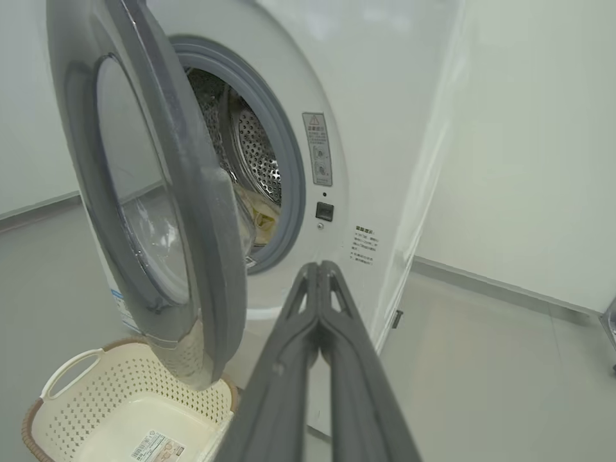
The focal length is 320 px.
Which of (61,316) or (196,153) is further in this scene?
(61,316)

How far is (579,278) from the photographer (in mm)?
863

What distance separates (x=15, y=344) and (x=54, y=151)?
2.575 feet

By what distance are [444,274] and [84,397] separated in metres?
1.029

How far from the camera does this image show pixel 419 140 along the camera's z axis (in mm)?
292

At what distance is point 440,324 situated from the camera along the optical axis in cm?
89.1

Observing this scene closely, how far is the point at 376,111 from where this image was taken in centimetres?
30.1

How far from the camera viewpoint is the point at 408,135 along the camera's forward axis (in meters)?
0.295

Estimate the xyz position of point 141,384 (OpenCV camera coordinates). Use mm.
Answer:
(-334, 309, 648)

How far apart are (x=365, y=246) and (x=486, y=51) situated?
67.1 cm

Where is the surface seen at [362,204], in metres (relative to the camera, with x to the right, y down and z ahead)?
(0.059, -0.029, 0.348)

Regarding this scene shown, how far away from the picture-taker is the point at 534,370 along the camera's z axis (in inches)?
30.58

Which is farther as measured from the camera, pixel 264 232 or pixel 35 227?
pixel 35 227

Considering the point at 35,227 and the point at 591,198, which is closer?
the point at 591,198

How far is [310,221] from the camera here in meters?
0.412

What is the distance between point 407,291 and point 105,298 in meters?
0.882

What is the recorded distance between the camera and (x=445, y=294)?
3.295ft

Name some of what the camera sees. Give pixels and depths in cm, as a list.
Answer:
- steel perforated drum (255, 151): 73.2 cm
